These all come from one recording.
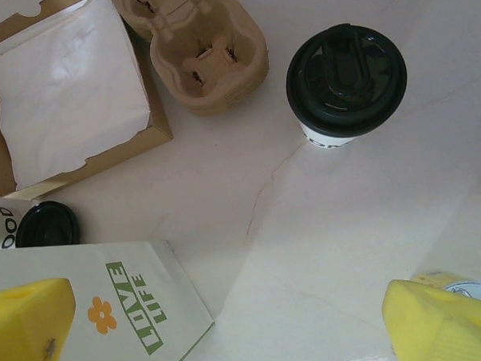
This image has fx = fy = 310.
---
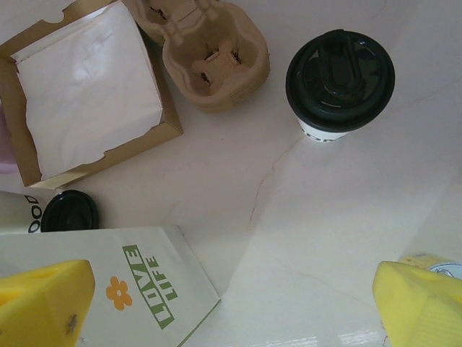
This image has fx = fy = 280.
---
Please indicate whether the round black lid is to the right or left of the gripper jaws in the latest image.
Right.
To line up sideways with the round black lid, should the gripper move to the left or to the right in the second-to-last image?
Right.
